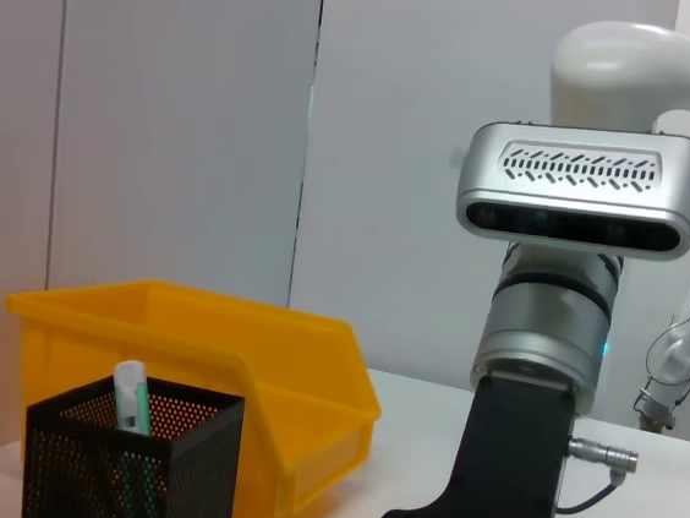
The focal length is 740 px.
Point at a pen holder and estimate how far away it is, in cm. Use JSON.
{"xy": [122, 496], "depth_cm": 31.8}
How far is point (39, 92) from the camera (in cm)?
52.2
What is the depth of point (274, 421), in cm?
55.1
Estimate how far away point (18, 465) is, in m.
0.515
